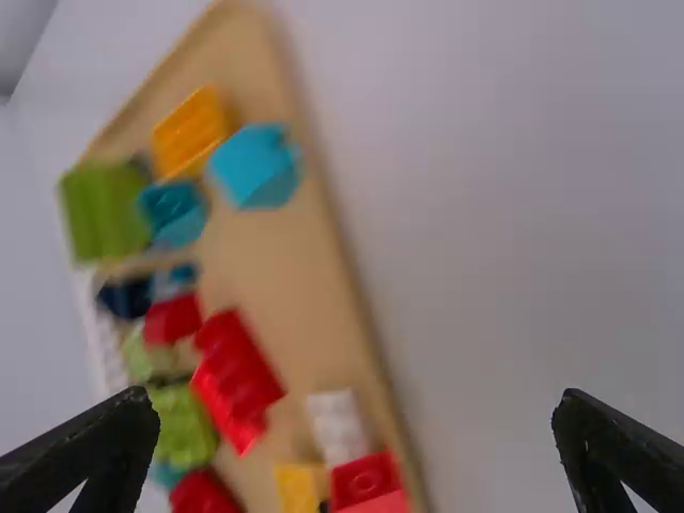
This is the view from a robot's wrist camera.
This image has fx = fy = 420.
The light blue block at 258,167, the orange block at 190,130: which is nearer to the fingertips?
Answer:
The light blue block
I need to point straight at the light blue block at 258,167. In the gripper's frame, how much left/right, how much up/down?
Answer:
1.8 inches left, then 1.0 inches up
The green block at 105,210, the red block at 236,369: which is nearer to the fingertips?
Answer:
The red block
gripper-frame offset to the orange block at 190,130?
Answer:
3.4 inches left, then 1.4 inches up, then 6.4 inches forward
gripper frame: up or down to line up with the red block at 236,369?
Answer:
Down
